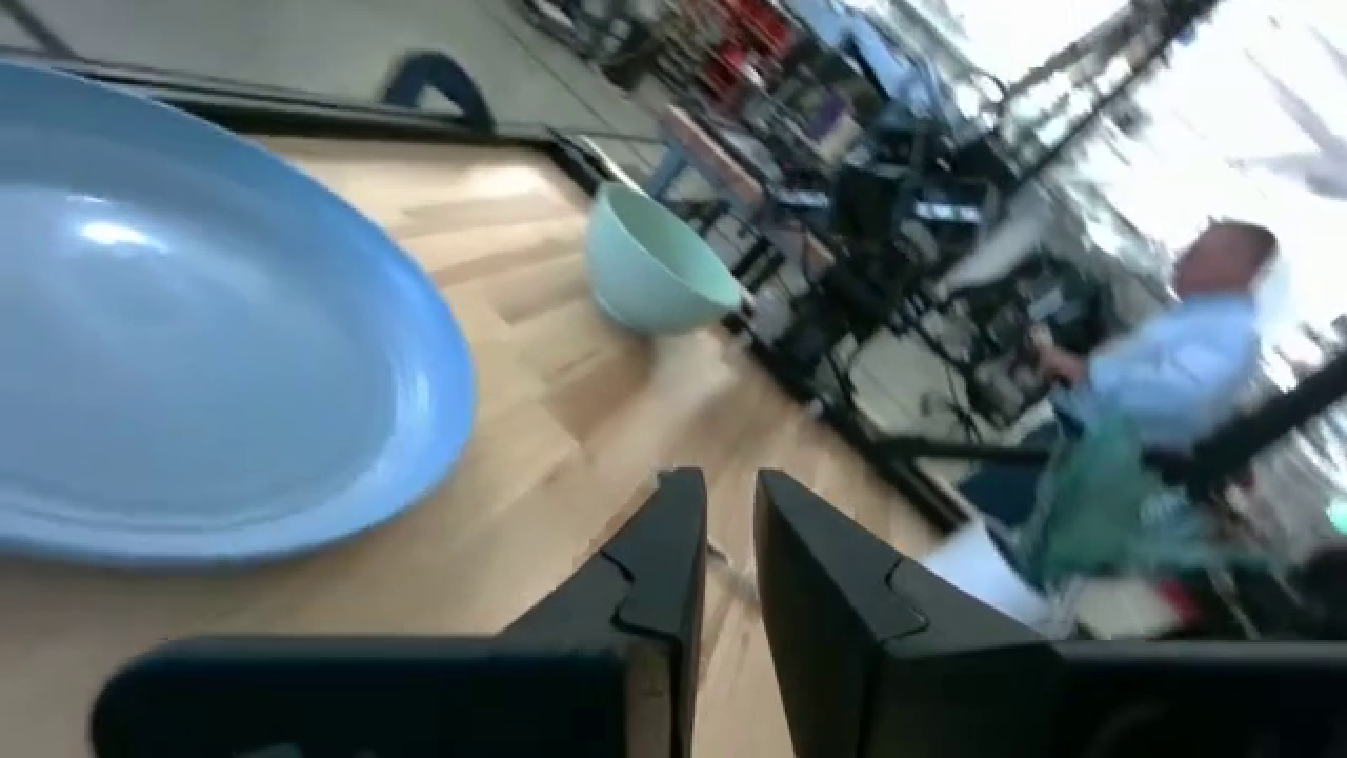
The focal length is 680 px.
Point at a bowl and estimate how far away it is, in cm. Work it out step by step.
Position in the image: (666, 287)
Opposite edges: (590, 213), (702, 324)
Apparent span = sqrt((702 - 590)^2 + (324 - 213)^2) = 158 px
True span ≈ 12.8 cm
Depth = focal length * true span / apparent span = 680 * 12.8 / 158 = 55.1 cm
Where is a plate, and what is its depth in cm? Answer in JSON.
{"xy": [236, 358], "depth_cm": 29.1}
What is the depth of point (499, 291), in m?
0.481
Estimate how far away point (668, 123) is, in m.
1.872
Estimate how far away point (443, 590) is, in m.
0.280
